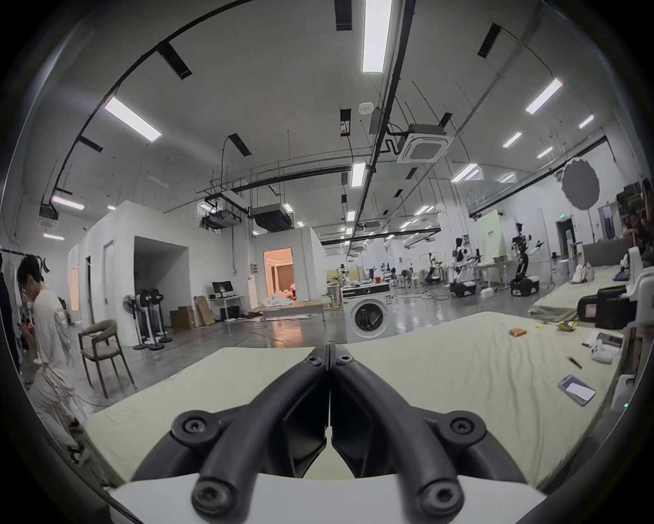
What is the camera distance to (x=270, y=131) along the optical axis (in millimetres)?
4701

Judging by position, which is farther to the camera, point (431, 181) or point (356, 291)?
point (431, 181)

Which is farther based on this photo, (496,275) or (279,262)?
(279,262)

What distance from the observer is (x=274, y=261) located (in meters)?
7.780

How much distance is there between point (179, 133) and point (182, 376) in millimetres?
6196

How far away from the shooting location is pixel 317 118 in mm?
4498

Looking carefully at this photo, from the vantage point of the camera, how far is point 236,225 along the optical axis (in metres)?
6.808

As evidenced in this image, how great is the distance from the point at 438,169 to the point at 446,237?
2.939 meters

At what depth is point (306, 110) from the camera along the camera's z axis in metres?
4.129

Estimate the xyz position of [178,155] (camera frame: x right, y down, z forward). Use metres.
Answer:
(-4.839, -3.475, 4.375)

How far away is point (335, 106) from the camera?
13.452 feet

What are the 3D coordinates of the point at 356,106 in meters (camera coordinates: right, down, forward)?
(0.787, -4.248, 4.122)

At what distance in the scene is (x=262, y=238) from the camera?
7.503m

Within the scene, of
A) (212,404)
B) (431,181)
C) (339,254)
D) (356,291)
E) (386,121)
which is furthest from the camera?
(339,254)

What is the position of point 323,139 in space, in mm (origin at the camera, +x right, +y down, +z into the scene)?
(-135, -3968, 5414)

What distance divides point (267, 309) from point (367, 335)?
4.077ft

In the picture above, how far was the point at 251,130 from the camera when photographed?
4.446m

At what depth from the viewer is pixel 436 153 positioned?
335.0cm

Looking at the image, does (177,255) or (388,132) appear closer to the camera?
(388,132)

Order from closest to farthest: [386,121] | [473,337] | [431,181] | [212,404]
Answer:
[212,404], [473,337], [386,121], [431,181]

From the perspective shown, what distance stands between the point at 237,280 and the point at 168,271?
100.80 inches

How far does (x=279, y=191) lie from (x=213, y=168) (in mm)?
3317

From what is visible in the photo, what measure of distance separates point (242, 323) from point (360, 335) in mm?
4210
